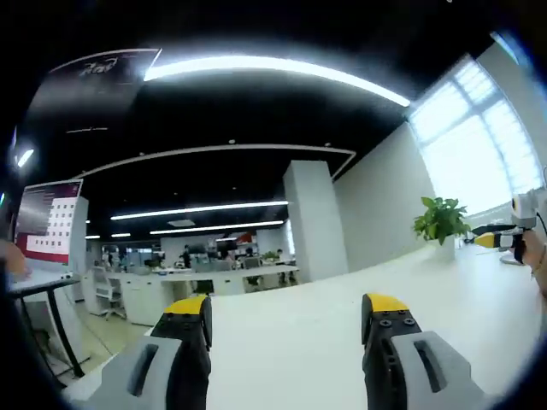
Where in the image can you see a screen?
[48, 224]

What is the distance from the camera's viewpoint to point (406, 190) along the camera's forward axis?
6.850ft

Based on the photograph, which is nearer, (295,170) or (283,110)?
(283,110)

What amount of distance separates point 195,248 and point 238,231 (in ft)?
4.10

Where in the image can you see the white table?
(467, 285)

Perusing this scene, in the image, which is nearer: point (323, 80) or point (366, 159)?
point (323, 80)

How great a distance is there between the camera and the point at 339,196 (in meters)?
3.77

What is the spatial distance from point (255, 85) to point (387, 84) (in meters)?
1.49

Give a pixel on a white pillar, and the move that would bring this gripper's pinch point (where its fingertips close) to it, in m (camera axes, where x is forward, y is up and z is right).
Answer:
[312, 222], offset (2.635, -0.083, 0.477)

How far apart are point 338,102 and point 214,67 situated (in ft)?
4.83

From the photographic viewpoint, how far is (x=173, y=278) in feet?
6.77

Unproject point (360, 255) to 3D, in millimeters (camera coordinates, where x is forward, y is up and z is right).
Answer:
(3128, -792, 1485)

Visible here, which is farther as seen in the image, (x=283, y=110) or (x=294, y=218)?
(x=294, y=218)

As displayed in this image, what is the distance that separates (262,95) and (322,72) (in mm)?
716

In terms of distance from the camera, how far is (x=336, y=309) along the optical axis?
1.667ft

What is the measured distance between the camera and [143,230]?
399.3cm

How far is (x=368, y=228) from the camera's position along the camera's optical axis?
2919mm

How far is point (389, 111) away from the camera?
1.86m

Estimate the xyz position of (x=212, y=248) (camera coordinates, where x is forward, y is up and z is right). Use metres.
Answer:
(4.272, -0.885, -1.741)

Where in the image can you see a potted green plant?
[440,220]

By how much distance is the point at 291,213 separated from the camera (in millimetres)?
3192
